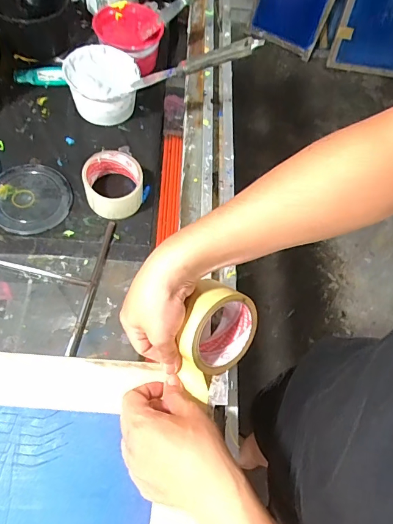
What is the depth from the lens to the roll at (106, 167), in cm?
57.4
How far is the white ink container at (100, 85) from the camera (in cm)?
63.9
